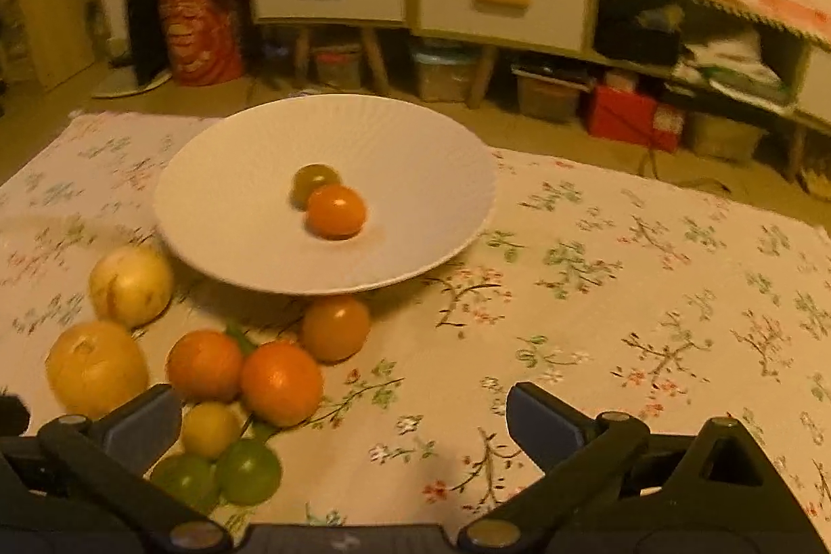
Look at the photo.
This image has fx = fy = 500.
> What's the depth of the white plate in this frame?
33.1 cm
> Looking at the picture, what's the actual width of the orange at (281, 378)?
3.8 cm
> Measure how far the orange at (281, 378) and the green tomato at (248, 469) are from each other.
4.3 cm
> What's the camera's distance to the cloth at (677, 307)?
25.2 cm
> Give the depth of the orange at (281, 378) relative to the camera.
21.3 cm
